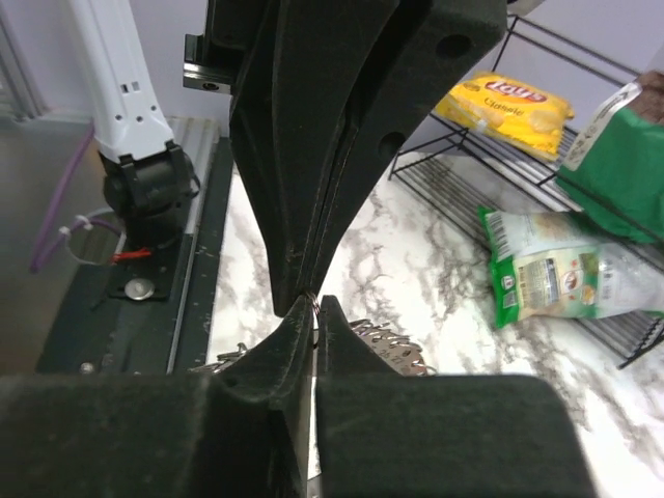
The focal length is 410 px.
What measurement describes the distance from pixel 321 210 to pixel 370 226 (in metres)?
0.485

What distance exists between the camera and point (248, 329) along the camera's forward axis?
466mm

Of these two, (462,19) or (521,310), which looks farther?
(521,310)

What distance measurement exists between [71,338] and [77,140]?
370mm

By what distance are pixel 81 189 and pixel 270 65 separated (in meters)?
0.568

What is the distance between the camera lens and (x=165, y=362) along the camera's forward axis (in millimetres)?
425

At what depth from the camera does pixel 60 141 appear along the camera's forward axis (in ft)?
2.070

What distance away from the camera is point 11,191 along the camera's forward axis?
54.7 cm

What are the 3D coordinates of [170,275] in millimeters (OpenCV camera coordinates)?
(-198, 29, 491)

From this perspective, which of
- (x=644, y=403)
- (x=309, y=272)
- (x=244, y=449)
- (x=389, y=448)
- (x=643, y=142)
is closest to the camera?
(x=389, y=448)

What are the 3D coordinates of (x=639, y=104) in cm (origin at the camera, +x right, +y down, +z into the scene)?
(30.3, -14.6, 40.1)

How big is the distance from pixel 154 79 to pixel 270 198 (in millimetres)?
637

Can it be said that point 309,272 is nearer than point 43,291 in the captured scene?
Yes

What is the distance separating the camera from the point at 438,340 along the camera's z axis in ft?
1.618

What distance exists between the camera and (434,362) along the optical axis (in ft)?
1.551

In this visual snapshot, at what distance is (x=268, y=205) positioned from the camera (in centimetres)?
15.7

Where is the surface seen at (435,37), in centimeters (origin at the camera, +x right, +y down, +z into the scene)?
(2.2, -4.6, 8.7)

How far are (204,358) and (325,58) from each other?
15.93 inches

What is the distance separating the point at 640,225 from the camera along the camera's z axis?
43.4cm

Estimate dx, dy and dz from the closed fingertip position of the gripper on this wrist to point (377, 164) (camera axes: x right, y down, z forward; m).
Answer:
(0.019, -0.046, -0.027)

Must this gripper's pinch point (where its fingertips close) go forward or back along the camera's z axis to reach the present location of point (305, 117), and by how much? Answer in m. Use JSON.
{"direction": "back", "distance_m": 0.046}

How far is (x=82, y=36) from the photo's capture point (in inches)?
13.24

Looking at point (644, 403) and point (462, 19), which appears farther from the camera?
point (644, 403)

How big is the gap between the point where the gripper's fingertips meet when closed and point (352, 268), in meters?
0.404

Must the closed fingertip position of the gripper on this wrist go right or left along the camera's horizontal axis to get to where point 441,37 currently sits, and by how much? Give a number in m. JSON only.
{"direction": "right", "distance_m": 0.029}

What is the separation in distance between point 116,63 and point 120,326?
0.265 metres

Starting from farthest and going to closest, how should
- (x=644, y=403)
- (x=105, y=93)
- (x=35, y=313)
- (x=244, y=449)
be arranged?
(x=644, y=403) → (x=35, y=313) → (x=105, y=93) → (x=244, y=449)
